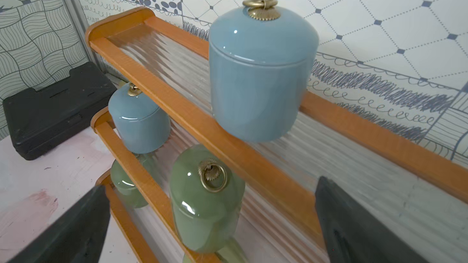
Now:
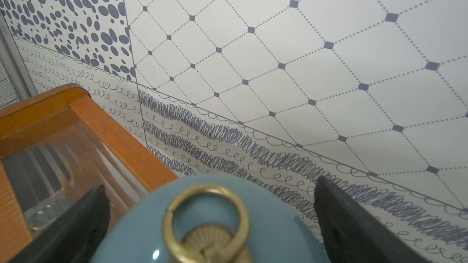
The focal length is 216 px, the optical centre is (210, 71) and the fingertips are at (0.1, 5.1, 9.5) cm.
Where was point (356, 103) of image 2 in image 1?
[349, 7]
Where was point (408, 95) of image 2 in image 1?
out of view
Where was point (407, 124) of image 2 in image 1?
[384, 18]
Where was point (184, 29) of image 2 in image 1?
out of view
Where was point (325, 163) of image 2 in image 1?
[326, 59]
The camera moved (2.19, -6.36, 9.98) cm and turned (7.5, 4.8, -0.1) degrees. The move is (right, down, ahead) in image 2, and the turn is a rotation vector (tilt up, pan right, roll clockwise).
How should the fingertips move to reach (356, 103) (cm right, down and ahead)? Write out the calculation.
Same point in image 1: (349, 7)
Lens distortion: small, but non-square pixels can throw off triangulation
Depth: about 18.9 cm
Right of the camera = (x - centre x) * depth / focal length = (356 - 210) * 18.9 / 216 = 12.8 cm
Down from the camera = (y - centre y) * depth / focal length = (103 - 71) * 18.9 / 216 = 2.8 cm
Offset = (right, down, depth) - fingertips = (12.8, 2.8, 18.9) - (0.1, 5.1, 9.5) = (12.7, -2.3, 9.4) cm
Between the fingers? no
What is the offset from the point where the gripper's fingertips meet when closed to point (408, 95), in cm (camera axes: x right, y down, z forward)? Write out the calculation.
Same point in image 1: out of view, so can't triangulate
Depth: about 16.7 cm
Right of the camera = (x - centre x) * depth / focal length = (408 - 210) * 16.7 / 216 = 15.3 cm
Down from the camera = (y - centre y) * depth / focal length = (95 - 71) * 16.7 / 216 = 1.9 cm
Offset = (right, down, depth) - fingertips = (15.3, 1.9, 16.7) - (0.1, 5.1, 9.5) = (15.2, -3.2, 7.2) cm
Between the fingers? no
